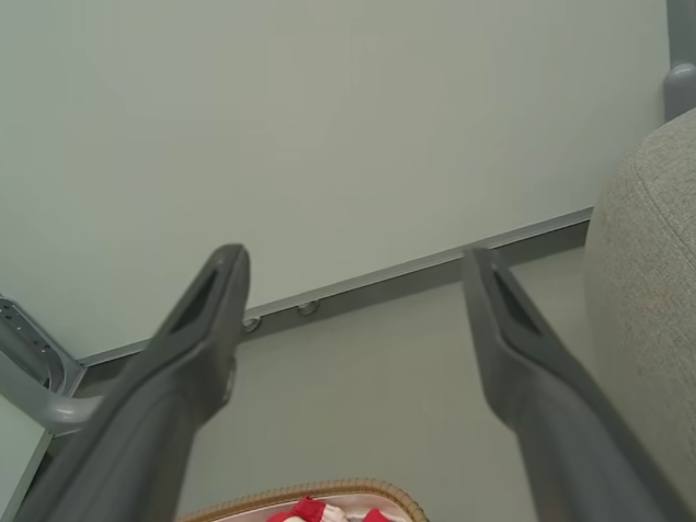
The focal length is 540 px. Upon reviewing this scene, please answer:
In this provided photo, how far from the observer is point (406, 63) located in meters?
0.585

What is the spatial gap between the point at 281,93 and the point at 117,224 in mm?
301

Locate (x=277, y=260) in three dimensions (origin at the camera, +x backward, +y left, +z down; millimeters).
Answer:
(-762, 99, -1)

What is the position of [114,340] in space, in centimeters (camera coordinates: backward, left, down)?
(-86.7, 37.6, 12.8)

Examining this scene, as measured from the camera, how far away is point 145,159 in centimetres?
65.8

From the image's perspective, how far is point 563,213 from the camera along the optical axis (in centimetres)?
71.4

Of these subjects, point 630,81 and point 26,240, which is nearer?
point 630,81

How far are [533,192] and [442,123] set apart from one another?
0.527 ft

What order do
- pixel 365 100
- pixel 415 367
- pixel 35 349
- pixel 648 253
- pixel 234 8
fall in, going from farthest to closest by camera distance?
pixel 35 349
pixel 415 367
pixel 365 100
pixel 234 8
pixel 648 253

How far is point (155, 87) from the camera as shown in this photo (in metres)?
0.598

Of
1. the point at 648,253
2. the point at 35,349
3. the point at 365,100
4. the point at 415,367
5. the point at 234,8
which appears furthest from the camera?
the point at 35,349

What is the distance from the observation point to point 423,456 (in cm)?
62.6

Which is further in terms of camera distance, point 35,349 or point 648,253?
point 35,349

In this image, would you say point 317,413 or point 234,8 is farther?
point 317,413

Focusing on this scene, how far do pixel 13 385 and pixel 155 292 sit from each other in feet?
0.723

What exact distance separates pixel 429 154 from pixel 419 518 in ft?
1.330

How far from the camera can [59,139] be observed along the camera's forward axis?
63.9cm

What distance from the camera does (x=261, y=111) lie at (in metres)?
0.619

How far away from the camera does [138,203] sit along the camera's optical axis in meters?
0.699

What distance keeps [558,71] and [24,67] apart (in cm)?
60.5

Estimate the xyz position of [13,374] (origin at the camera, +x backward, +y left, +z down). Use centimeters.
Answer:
(-73.1, 45.7, 15.6)

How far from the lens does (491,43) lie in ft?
1.875

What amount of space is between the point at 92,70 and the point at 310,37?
25.2cm
